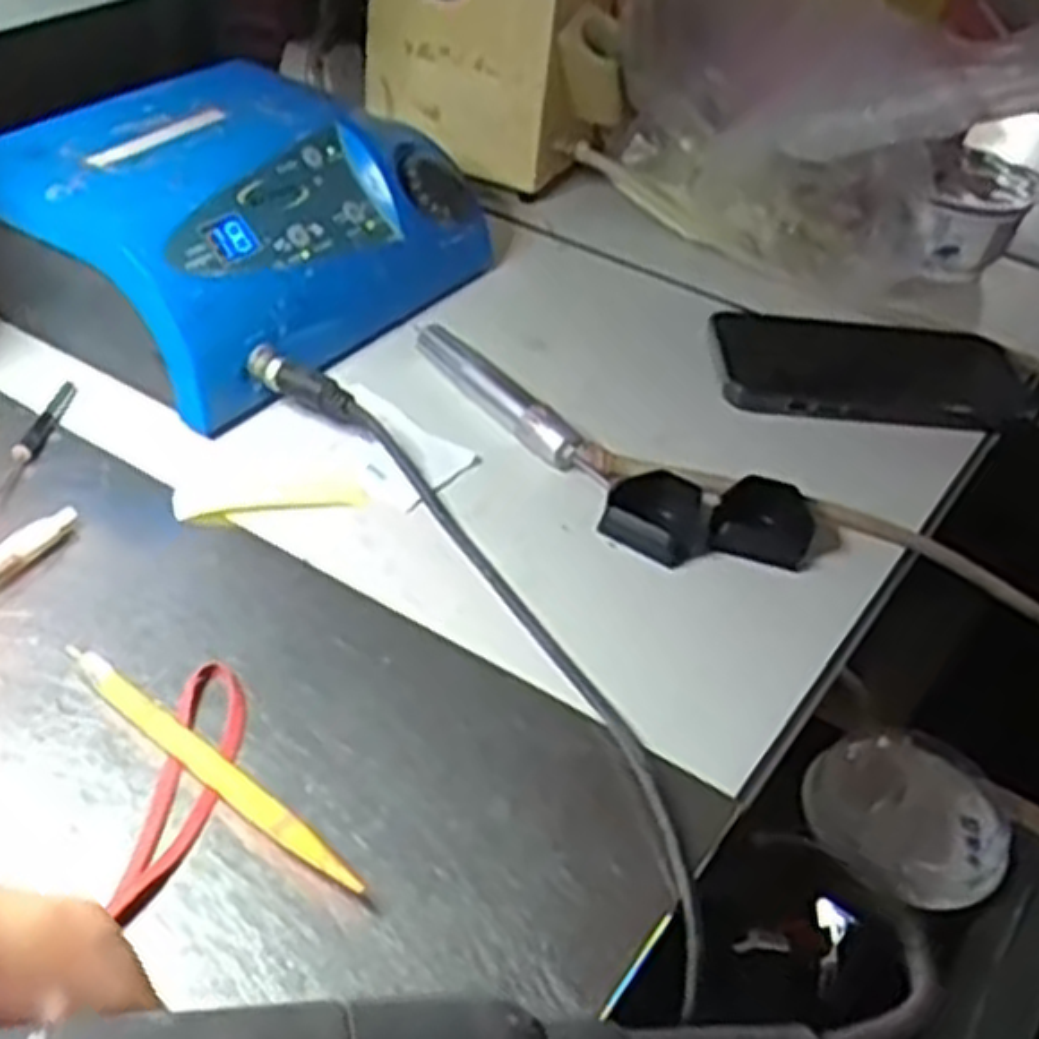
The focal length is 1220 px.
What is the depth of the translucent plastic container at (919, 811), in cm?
54.5
